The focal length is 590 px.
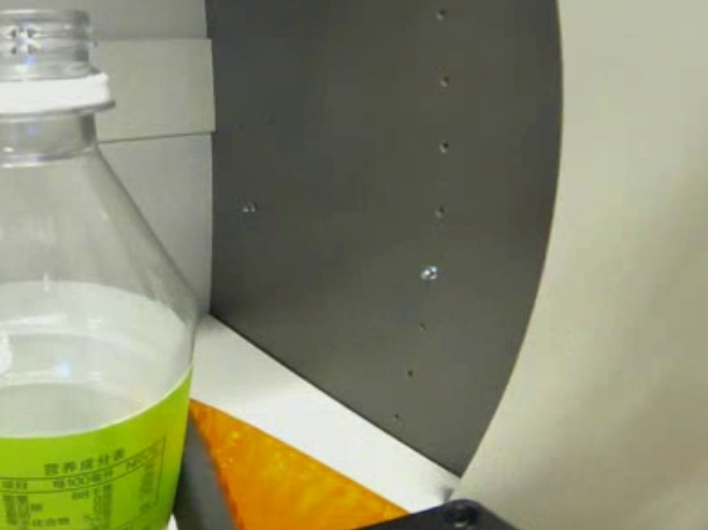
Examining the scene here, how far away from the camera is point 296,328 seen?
37.1 centimetres

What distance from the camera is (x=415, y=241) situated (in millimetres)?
284

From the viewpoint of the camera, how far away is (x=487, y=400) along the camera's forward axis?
26.4 centimetres

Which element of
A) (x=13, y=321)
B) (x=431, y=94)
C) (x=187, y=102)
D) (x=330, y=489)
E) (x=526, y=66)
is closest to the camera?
(x=13, y=321)

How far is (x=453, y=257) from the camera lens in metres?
0.27

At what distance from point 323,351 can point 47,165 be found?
0.28 m

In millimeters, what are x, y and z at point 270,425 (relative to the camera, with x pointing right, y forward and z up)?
(-38, 321, -103)

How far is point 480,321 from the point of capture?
0.26m

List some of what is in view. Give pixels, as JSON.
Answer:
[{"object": "cabinet door", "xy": [698, 123]}]

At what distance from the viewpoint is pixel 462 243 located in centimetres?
26.3

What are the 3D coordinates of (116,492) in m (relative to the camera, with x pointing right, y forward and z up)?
(-0.038, 0.096, -0.050)

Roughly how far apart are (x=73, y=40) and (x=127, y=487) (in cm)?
9.4

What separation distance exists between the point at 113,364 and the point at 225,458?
0.148 ft

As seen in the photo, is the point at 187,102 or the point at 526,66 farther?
the point at 187,102

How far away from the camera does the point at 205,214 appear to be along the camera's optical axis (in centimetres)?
41.0

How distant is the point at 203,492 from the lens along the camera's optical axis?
10.9 cm

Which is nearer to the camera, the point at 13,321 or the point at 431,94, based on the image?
the point at 13,321

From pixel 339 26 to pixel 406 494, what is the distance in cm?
26.5
